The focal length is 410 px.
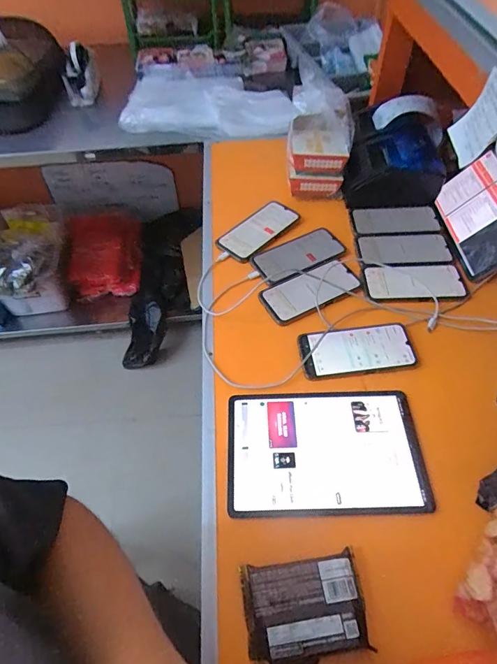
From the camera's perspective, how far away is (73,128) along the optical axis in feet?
3.625

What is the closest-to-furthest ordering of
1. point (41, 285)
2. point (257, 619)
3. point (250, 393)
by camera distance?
point (257, 619) < point (250, 393) < point (41, 285)

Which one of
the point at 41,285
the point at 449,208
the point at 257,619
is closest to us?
the point at 257,619

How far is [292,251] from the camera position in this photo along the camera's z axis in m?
0.744

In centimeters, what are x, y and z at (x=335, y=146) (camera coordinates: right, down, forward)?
(16.3, -34.7, 75.9)

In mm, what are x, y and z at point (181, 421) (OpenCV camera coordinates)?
(-243, 321, 1463)

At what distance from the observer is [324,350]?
61.7cm

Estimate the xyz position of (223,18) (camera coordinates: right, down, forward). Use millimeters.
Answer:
(-83, -1018, 1318)

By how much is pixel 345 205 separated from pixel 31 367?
1.415m

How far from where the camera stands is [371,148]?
0.804 m

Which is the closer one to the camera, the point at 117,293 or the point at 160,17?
the point at 160,17

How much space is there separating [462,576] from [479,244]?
1.730 feet

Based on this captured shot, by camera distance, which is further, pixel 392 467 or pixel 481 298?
pixel 481 298

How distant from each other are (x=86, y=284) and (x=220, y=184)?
822 millimetres

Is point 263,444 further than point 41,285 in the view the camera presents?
No

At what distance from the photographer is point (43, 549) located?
280 mm

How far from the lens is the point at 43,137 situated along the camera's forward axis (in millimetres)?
1064

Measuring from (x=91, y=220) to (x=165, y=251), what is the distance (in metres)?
0.370

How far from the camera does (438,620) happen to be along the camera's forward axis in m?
0.414

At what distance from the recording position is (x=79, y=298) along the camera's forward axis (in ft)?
5.180

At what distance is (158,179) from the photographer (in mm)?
1891

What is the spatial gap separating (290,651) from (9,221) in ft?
5.714

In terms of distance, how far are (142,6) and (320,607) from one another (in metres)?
1.522
